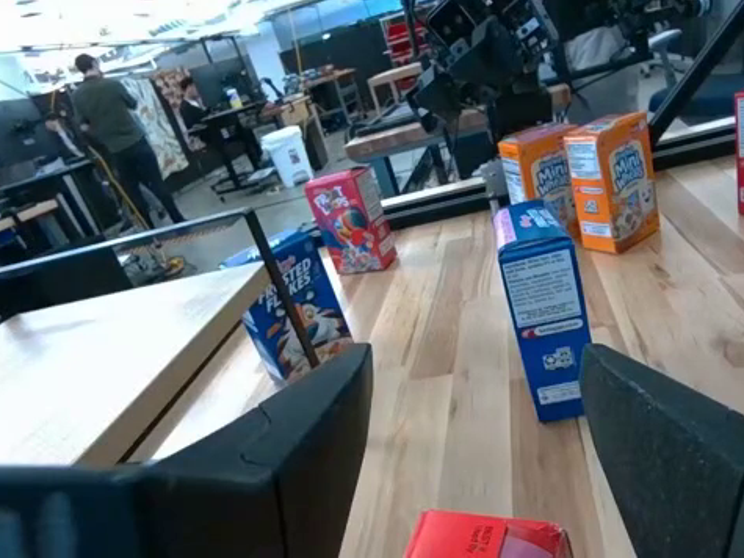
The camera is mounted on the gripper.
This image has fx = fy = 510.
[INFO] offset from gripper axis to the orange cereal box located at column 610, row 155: Right by 149 mm; up by 3 mm
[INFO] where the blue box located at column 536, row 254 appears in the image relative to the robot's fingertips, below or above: Above
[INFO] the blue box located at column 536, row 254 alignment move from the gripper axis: Right by 43 mm; down by 25 mm
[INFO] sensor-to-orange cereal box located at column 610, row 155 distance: 470 mm
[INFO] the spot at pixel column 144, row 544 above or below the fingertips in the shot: Below
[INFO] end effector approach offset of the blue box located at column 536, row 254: 167 mm
